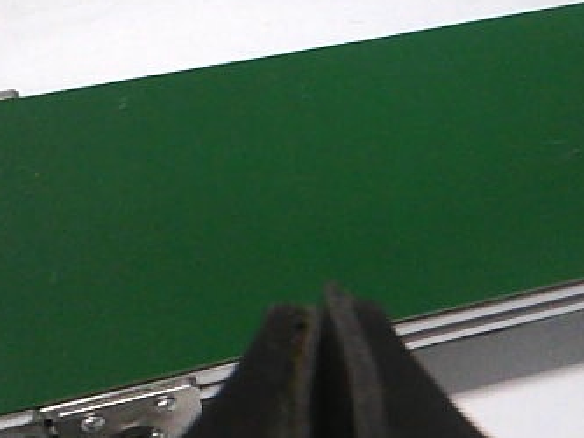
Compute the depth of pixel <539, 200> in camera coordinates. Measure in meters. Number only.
0.345
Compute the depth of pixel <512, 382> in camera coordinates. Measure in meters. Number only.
0.373
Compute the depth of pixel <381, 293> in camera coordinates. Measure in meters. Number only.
0.320
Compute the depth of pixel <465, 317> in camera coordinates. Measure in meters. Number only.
0.320
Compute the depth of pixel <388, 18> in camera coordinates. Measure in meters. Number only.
0.514
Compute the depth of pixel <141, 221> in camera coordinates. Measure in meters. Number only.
0.341
